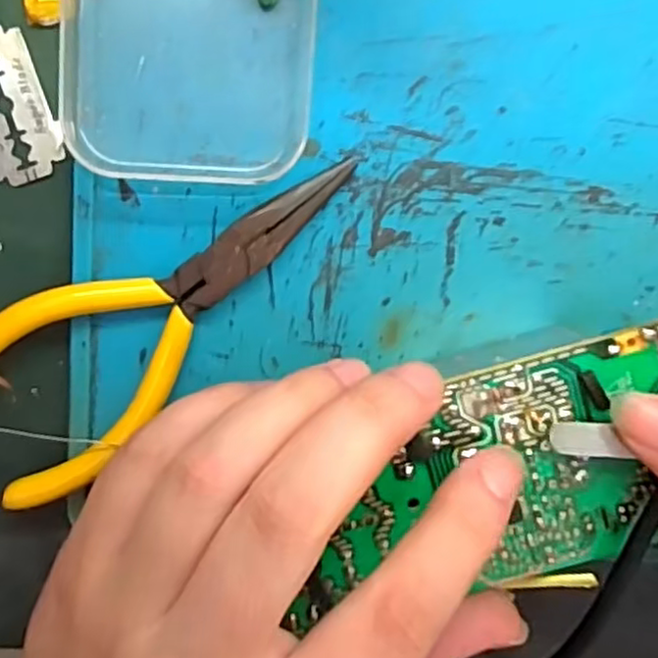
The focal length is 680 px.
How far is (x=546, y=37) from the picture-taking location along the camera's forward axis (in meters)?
0.186

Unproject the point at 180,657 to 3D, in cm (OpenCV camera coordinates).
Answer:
(-3.2, 6.8, 14.6)

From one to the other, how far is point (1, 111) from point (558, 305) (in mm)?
164

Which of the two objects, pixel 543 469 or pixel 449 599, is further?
pixel 543 469

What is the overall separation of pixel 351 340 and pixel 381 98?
6.8 cm

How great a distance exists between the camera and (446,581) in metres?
0.159

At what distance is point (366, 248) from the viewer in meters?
0.192

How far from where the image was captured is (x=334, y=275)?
0.633 feet

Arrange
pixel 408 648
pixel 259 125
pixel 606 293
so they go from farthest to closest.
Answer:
pixel 606 293 → pixel 259 125 → pixel 408 648

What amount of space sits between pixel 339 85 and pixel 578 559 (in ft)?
0.454

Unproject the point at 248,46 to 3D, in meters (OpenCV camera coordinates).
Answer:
(-0.022, -0.076, 0.175)

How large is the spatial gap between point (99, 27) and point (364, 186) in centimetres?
8.3

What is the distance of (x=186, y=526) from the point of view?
0.149 meters

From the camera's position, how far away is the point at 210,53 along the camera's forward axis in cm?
17.4

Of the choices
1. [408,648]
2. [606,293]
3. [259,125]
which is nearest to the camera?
[408,648]

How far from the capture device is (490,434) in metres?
0.184

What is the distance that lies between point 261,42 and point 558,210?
0.094m

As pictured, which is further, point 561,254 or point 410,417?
point 561,254

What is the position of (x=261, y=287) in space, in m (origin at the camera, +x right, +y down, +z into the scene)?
(-0.020, -0.012, 0.191)

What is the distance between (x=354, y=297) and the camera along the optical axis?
0.641 ft

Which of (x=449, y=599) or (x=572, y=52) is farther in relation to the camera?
(x=572, y=52)

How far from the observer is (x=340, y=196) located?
7.41 inches

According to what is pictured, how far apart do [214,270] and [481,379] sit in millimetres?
74
